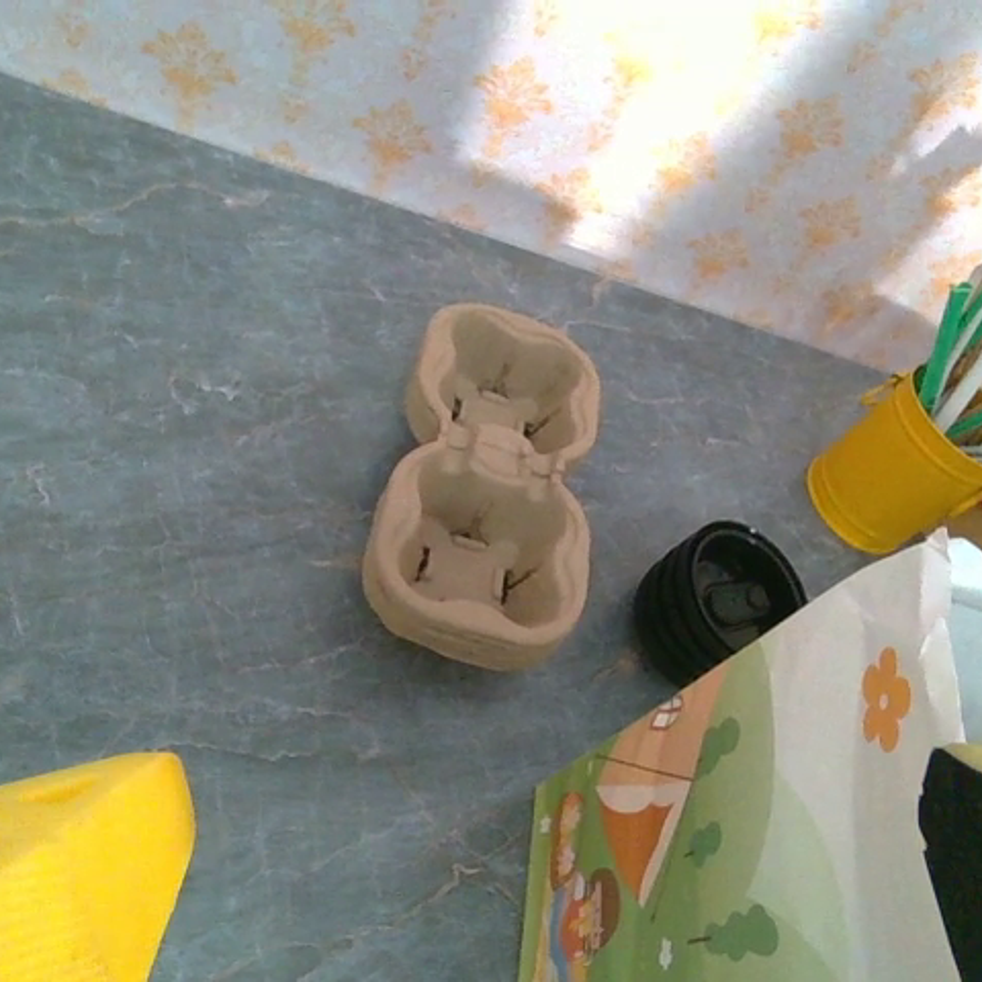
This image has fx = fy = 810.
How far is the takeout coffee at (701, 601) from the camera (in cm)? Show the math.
Actual span ~ 9.9 cm
Opposite edges: (641, 644), (778, 548)
Span in pixels = sqrt((778 - 641)**2 + (644 - 548)**2) = 167 px
Distance from the camera = focal length * actual span / span in pixels = 810 * 9.9 / 167 = 48.0 cm
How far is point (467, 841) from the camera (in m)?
0.375
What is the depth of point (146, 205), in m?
0.507
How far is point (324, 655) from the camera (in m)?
0.396
